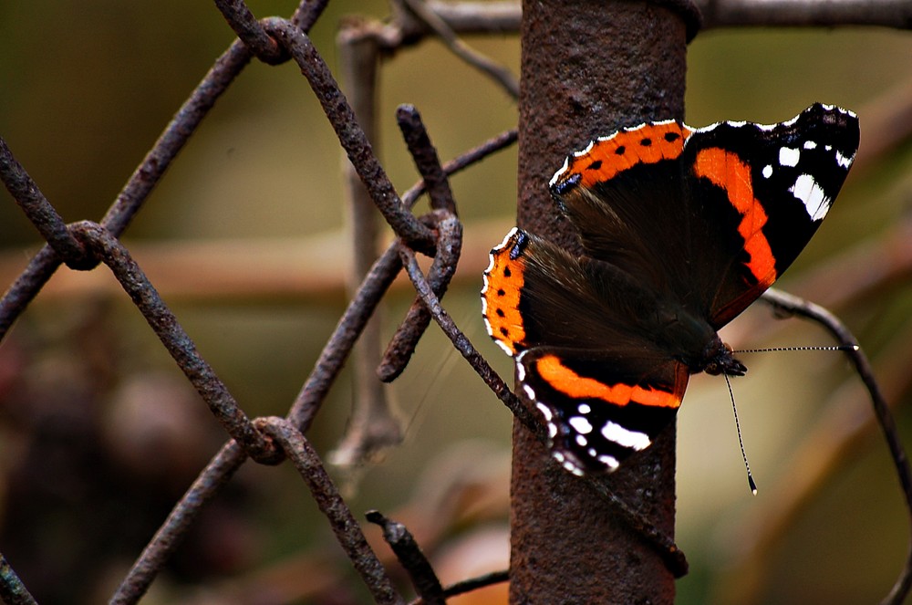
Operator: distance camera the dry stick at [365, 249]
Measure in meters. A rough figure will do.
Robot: 0.24 meters or so.
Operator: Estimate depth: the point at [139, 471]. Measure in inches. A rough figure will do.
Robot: It's 11 inches away.
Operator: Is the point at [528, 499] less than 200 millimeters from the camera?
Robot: yes
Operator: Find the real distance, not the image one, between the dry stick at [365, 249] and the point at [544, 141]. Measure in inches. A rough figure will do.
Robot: Around 3 inches, point to point.
